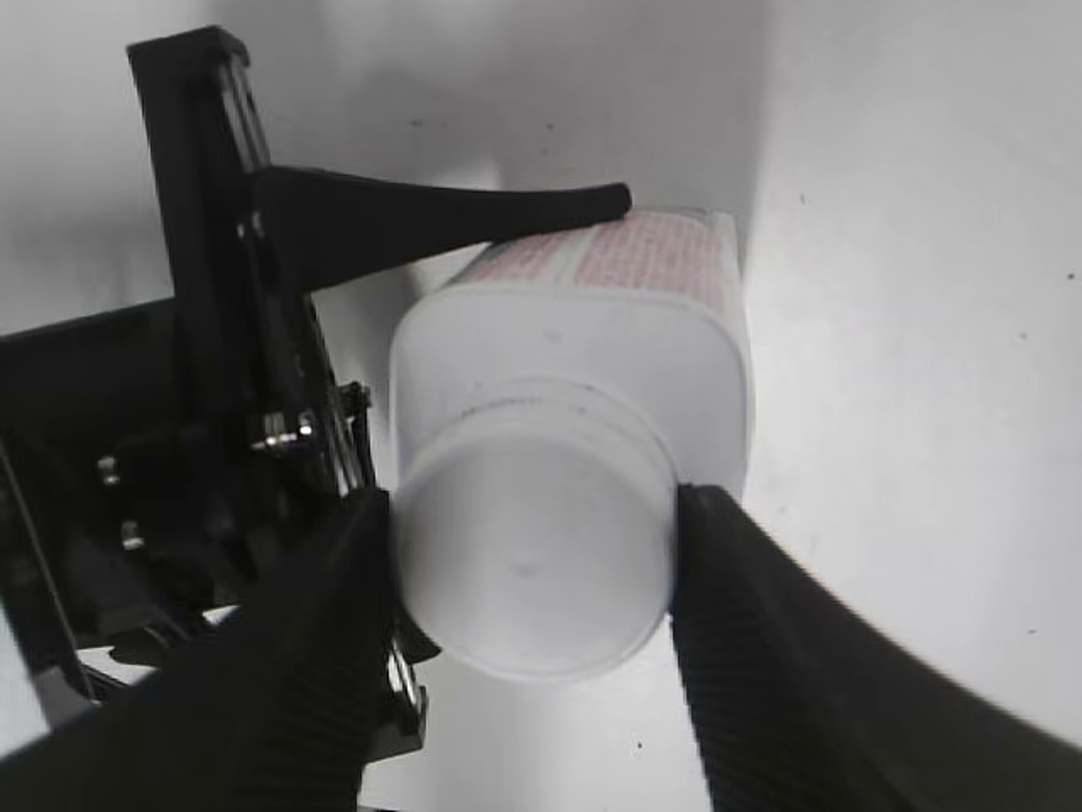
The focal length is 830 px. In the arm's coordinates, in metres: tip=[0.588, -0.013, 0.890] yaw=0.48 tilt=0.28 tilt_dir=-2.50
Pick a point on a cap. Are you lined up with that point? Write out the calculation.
Cap: pixel (533, 567)
Where the gripper would land: (536, 549)
Gap right in the image: about 0.003 m
Gap up in the image: about 0.011 m, after correcting for the viewing angle (in raw pixels, the point is below the landing spot)
Image right, in the arm's axes = (cos(yaw), sin(yaw)) = (cos(0.48), sin(0.48)) = (0.887, 0.462)
Image up, in the arm's axes = (-sin(yaw), cos(yaw)) = (-0.462, 0.887)
Move = gap right * image right + gap up * image up = 0.003 * (0.887, 0.462) + 0.011 * (-0.462, 0.887) = (-0.002, 0.011) m
New position = tip + move = (0.588, -0.013) + (-0.002, 0.011) = (0.586, -0.002) m
Length of the move = sqrt((-0.002)^2 + 0.011^2) = 0.011 m
Lined up (within 0.02 m)? 0.011 < 0.02, so yes
